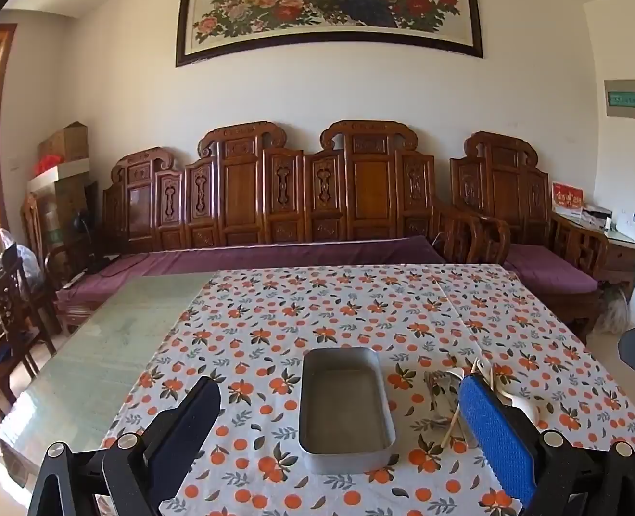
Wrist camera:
Pixel (306, 124) is at a depth of 1.52 metres.
Between pixel (209, 148) and pixel (122, 319), the one that comes first in depth is pixel (122, 319).
By my estimate, pixel (522, 178) is 1.42 metres from the camera.
The range from the camera to pixel (511, 368) is 0.45 metres.
